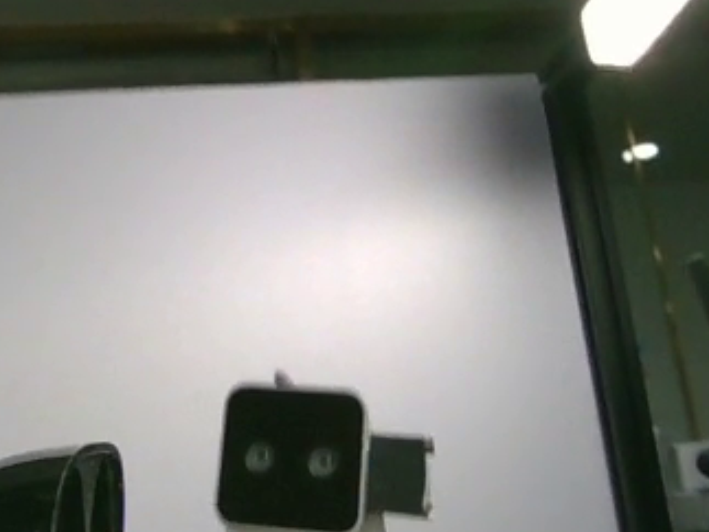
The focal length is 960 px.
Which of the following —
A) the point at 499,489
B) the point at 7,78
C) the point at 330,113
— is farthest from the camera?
the point at 7,78

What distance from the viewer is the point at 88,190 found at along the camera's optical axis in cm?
79.3

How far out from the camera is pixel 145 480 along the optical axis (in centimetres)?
72.6

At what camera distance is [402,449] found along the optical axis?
0.920ft

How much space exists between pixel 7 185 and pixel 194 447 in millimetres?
273

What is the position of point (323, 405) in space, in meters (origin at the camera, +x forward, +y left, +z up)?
(0.275, 0.010, -0.039)

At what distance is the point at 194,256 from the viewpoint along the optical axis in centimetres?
78.9

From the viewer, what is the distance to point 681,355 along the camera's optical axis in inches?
112.60

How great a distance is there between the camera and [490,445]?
0.777 meters

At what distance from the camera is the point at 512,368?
0.799 metres

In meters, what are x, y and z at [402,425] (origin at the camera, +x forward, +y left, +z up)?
(0.770, -0.035, -0.124)

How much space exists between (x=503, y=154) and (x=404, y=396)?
23.5 cm

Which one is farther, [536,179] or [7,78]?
[7,78]

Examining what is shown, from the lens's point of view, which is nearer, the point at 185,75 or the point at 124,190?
the point at 124,190

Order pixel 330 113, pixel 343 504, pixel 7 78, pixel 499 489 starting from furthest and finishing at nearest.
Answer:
pixel 7 78 → pixel 330 113 → pixel 499 489 → pixel 343 504

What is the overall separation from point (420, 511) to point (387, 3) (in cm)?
265.1

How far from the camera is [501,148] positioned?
0.863 meters

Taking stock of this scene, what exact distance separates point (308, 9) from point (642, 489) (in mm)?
2234

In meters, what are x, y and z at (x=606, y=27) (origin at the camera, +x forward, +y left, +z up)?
(0.707, -0.178, 0.171)

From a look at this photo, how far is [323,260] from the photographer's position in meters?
0.806

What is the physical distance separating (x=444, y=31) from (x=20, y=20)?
1265 millimetres

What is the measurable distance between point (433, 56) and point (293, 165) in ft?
7.074
